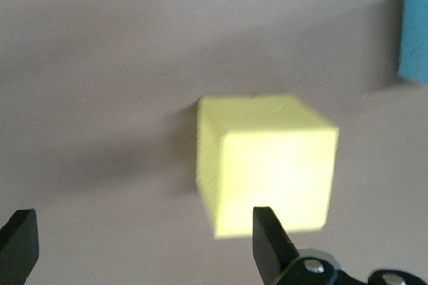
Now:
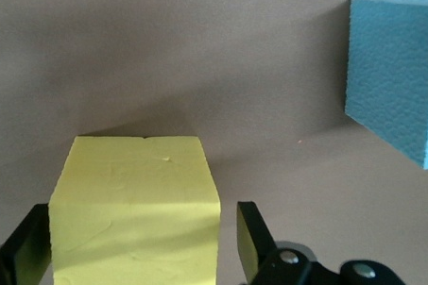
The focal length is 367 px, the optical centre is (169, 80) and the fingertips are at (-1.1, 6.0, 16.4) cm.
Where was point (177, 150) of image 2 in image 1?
[284, 102]
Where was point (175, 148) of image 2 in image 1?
[282, 101]
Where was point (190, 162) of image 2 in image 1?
[299, 109]
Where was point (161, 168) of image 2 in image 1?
[282, 112]
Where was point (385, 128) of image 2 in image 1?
out of view
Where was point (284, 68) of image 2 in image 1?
[353, 42]
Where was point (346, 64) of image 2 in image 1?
[399, 38]
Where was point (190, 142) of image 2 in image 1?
[290, 98]
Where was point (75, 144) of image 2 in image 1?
[206, 101]
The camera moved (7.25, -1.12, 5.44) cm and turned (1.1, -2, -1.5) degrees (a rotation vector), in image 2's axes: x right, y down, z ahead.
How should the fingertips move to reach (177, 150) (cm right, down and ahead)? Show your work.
In image 1: (284, 102)
Lens distortion: small
Corrected for the turn = (284, 102) rotated by (-1.1, 2, 1.5) degrees = (298, 113)
Disparity in x = 298 - 177 = 121 px
Pixels from centre = 298 - 169 = 129 px
Depth = (focal length * move right - pixels from centre * move ahead) / disparity = (367 * 7.25 - 129 * 5.44) / 121 = (2660.75 - 701.76) / 121 = 1958.99 / 121 = 16.2 cm
Right of the camera = (x - centre x) * depth / focal length = (177 - 169) * 16.2 / 367 = 0.4 cm
Down from the camera = (y - centre y) * depth / focal length = (150 - 80) * 16.2 / 367 = 3.1 cm
Offset = (right, down, depth) - fingertips = (0.4, 3.1, 16.2) - (-1.1, 6.0, 16.4) = (1.5, -2.9, -0.2) cm
Between the fingers? no
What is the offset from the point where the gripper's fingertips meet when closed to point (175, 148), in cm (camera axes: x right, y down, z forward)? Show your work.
In image 1: (282, 101)
Lens distortion: small
Corrected for the turn = (282, 101) rotated by (-1.1, 2, 1.5) degrees = (296, 112)
Disparity in x = 296 - 175 = 121 px
Pixels from centre = 296 - 169 = 127 px
Depth = (focal length * move right - pixels from centre * move ahead) / disparity = (367 * 7.25 - 127 * 5.44) / 121 = (2660.75 - 690.88) / 121 = 1969.87 / 121 = 16.3 cm
Right of the camera = (x - centre x) * depth / focal length = (175 - 169) * 16.3 / 367 = 0.3 cm
Down from the camera = (y - centre y) * depth / focal length = (148 - 80) * 16.3 / 367 = 3.0 cm
Offset = (right, down, depth) - fingertips = (0.3, 3.0, 16.3) - (-1.1, 6.0, 16.4) = (1.4, -3.0, -0.1) cm
Between the fingers? no
